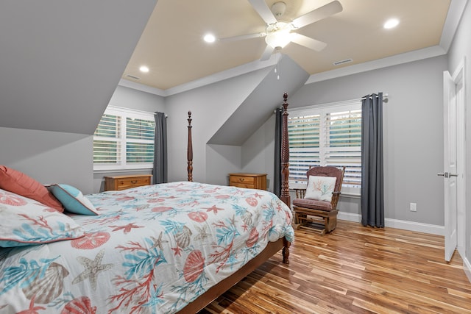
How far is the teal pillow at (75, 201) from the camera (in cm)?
150.6
